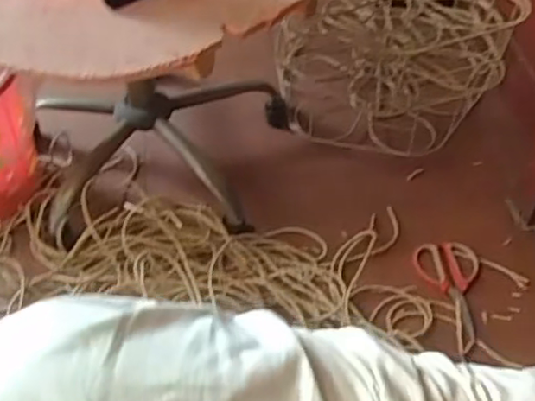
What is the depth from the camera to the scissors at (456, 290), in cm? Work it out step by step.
Opposite edges: (416, 247), (469, 353)
True span parallel to the image plane ≈ 17.1 cm
Apparent span = √((469 - 416)² + (353 - 247)²) = 119 px
Focal length ≈ 610 px
Depth = focal length · true span / apparent span = 610 · 17.1 / 119 = 87.7 cm
